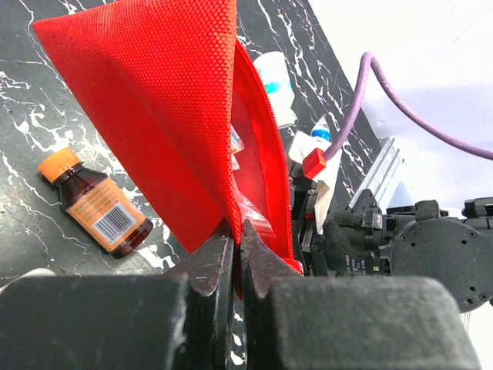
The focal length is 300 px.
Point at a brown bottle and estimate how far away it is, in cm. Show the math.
Position in the image: (91, 198)
Endpoints: (49, 156), (137, 244)
Size in the image = √((137 − 49)² + (244 − 156)²) = 124 px
Physical size ≈ 9.8 cm
Depth = focal length × physical size ÷ size in the image = 300 × 9.8 ÷ 124 = 23.7 cm
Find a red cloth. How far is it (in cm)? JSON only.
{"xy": [158, 71], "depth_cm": 9.8}
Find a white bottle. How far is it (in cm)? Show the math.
Position in the image: (271, 65)
Endpoints: (266, 53), (293, 123)
Size in the image = √((293 − 266)² + (123 − 53)²) = 75 px
Physical size ≈ 10.2 cm
Depth = focal length × physical size ÷ size in the image = 300 × 10.2 ÷ 75 = 40.8 cm
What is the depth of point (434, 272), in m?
0.179
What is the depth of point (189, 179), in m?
0.127
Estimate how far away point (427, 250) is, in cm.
18.2
